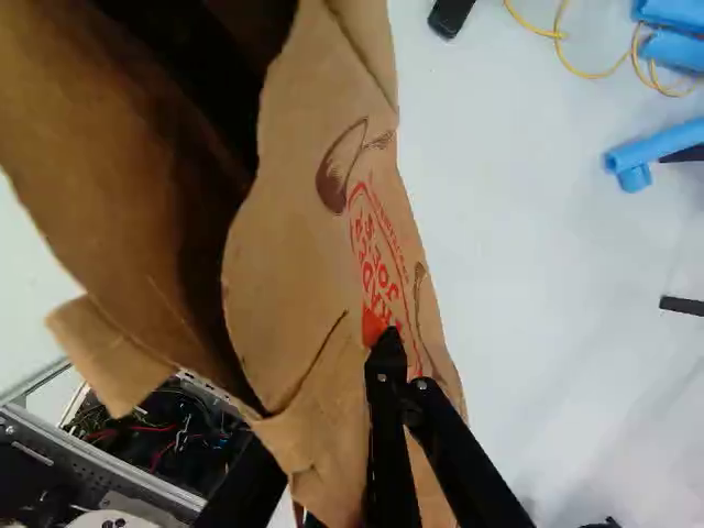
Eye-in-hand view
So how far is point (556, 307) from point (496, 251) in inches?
10.2
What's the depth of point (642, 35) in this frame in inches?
22.7
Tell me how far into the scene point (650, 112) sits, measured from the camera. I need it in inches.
24.8
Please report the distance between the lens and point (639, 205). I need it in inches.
27.1
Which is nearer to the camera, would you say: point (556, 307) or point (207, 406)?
point (207, 406)
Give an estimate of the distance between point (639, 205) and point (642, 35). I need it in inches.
15.8
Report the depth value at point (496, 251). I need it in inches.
26.6
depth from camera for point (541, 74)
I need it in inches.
22.9
